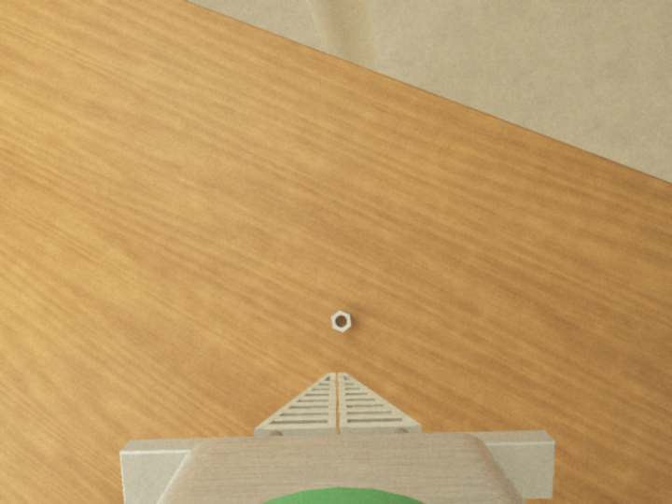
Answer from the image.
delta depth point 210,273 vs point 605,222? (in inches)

2.1 inches

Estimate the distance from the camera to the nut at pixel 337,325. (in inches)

9.8 inches

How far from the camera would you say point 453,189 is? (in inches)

9.5 inches

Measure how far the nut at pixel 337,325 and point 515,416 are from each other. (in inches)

5.0 inches

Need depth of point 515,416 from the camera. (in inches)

9.0 inches

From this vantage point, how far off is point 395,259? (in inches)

9.8 inches

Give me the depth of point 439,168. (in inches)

9.6 inches

